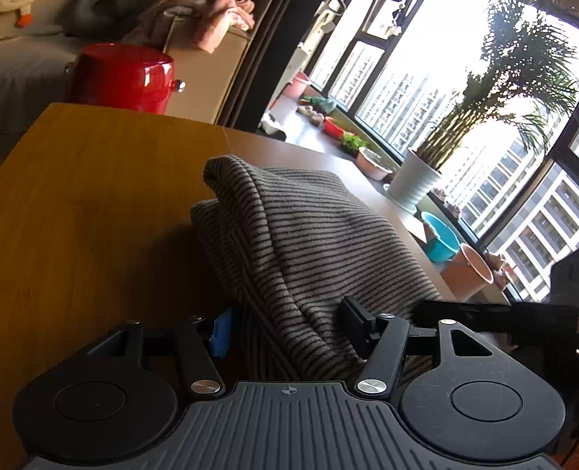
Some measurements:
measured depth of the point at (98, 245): 16.8 centimetres.
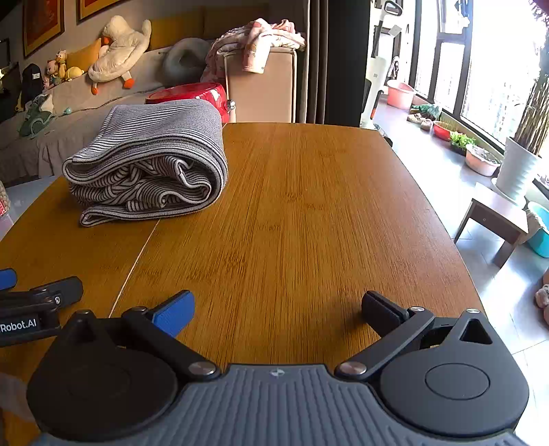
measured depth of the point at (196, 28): 115.9 centimetres.
